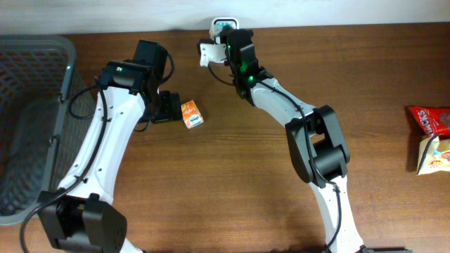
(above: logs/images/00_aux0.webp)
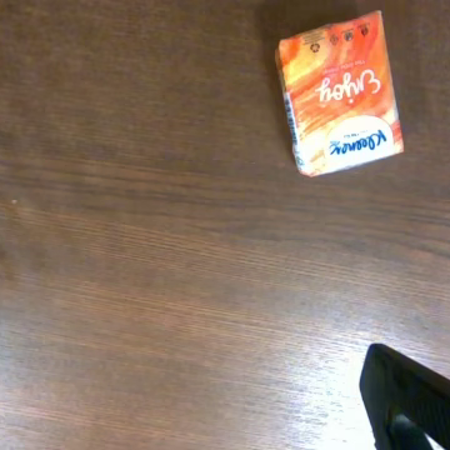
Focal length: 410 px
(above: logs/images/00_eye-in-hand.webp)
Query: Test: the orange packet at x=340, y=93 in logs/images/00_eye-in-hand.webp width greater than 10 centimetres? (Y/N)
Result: N.
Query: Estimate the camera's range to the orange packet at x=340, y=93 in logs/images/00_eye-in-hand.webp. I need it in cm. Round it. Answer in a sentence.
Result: The camera is separated from the orange packet at x=340, y=93 in logs/images/00_eye-in-hand.webp by 21 centimetres.
